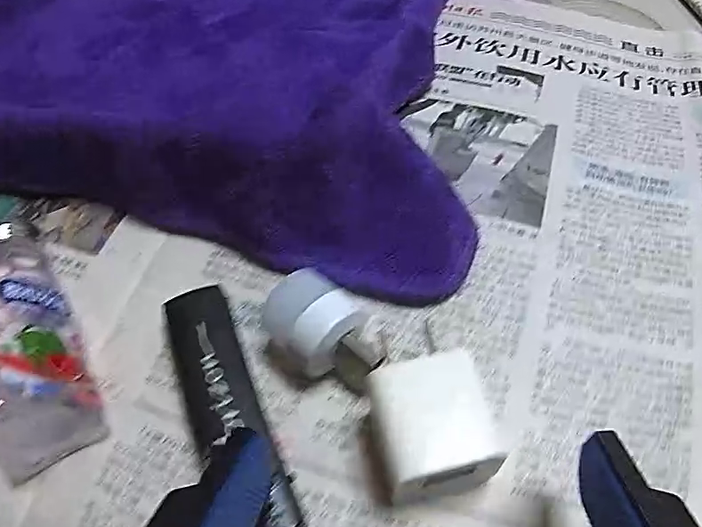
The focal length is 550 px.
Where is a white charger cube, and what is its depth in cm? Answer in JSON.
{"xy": [435, 427], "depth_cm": 12.0}
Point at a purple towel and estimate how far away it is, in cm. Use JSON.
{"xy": [213, 77], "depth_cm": 22.1}
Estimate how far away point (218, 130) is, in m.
0.15
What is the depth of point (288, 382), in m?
0.15
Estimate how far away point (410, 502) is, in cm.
13.4
